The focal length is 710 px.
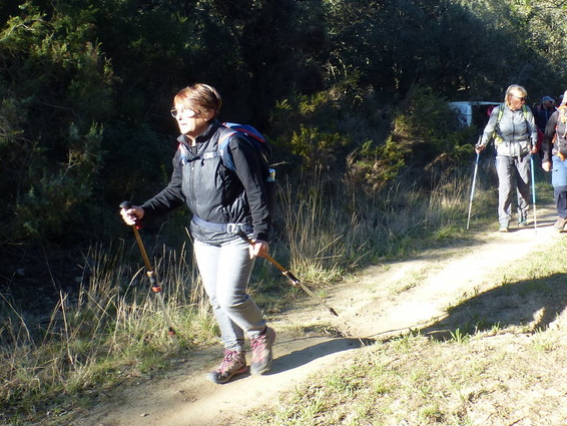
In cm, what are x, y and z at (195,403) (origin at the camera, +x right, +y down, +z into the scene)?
(-51, 113, 442)

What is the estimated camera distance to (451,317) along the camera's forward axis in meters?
5.64

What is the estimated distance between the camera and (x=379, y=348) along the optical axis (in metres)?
4.99

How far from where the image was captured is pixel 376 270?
7561 millimetres

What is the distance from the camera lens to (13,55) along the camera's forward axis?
305 inches

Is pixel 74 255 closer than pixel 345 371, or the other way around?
pixel 345 371

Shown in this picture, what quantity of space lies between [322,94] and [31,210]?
18.6 feet

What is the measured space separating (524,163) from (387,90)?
8.83 m

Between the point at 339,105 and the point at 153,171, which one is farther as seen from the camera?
the point at 339,105

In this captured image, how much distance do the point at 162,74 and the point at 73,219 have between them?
312 cm

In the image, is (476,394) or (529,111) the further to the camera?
(529,111)

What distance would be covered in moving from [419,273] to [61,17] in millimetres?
4839

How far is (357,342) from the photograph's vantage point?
5.24 meters

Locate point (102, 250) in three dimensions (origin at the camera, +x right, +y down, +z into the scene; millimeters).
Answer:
(-1998, 399, 8244)

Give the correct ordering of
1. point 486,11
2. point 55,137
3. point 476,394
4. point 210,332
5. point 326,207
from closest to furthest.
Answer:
point 476,394
point 210,332
point 55,137
point 326,207
point 486,11

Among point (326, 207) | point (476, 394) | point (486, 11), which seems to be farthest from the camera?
point (486, 11)

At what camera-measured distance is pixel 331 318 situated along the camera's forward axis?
5.96 meters

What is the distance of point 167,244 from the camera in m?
8.74

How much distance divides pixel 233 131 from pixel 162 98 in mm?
6283

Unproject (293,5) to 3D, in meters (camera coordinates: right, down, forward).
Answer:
(0.18, -3.86, 13.00)

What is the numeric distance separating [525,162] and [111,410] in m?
5.97

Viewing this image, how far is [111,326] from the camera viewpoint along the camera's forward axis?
591cm

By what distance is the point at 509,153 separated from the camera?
27.7ft
